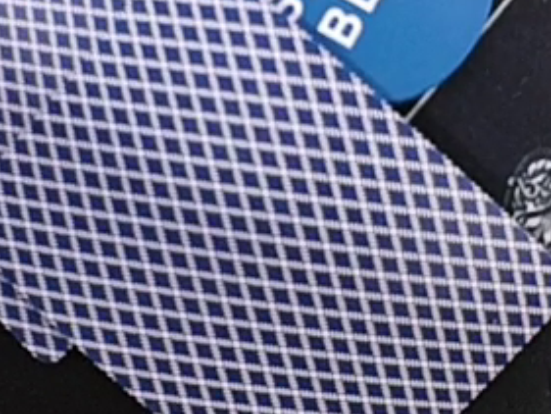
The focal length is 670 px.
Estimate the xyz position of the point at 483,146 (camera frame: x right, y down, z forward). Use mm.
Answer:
(34, -10, 106)

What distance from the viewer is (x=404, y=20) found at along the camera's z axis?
4.00 inches

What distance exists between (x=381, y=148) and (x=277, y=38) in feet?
0.078

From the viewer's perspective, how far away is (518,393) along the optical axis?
0.108 metres

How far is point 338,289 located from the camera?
10.4 cm

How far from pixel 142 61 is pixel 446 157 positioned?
0.051 metres

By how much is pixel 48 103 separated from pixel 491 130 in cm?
7.3

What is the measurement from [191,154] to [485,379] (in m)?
0.061

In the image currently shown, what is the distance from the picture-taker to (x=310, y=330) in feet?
0.344

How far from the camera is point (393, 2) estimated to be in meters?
0.101

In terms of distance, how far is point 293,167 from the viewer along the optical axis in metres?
0.103

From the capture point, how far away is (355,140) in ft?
0.338

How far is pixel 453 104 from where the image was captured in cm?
10.5

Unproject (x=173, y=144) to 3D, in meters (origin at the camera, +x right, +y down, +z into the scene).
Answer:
(-0.016, -0.010, 0.103)

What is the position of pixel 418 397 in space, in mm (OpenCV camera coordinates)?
(23, 32, 106)

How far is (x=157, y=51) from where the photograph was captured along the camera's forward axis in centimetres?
10.3

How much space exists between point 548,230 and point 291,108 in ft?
0.157

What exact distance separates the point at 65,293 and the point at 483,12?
8.2 centimetres
